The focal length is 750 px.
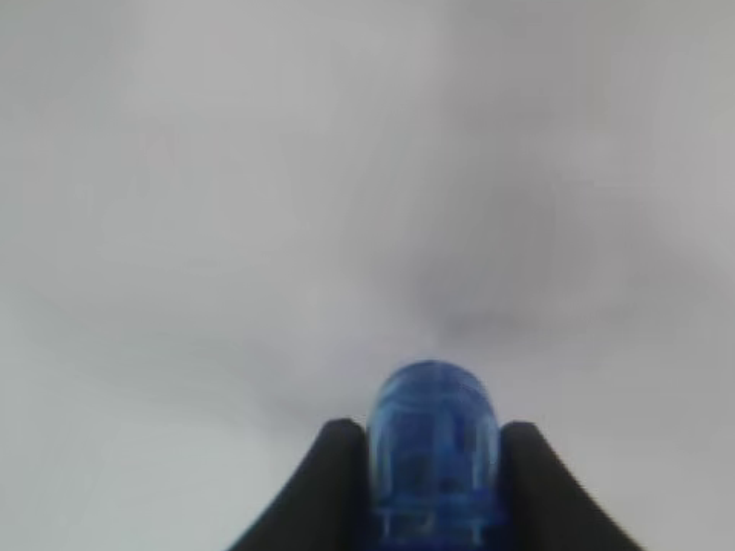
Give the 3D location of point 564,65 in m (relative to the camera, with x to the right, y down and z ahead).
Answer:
(0.031, -0.033, 0.116)

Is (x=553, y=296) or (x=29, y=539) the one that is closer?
(x=553, y=296)

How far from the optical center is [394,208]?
0.130 meters

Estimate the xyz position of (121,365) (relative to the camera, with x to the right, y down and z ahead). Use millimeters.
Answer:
(-48, 18, 153)

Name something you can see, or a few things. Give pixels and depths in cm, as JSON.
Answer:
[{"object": "blue pencil sharpener", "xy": [431, 513], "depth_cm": 8.9}]

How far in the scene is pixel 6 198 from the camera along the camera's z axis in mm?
143

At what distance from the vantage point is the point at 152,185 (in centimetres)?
13.7

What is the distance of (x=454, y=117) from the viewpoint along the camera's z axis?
12.2 centimetres

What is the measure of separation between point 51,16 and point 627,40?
0.092m

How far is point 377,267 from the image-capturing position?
0.135m

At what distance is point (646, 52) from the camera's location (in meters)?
0.113

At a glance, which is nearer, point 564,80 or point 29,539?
point 564,80

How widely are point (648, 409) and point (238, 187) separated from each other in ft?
0.279

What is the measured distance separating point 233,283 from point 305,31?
0.048 meters

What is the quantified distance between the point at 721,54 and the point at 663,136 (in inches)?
0.57

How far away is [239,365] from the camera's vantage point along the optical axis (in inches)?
5.85

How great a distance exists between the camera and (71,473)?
16.7cm

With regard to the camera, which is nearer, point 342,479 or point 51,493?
point 342,479
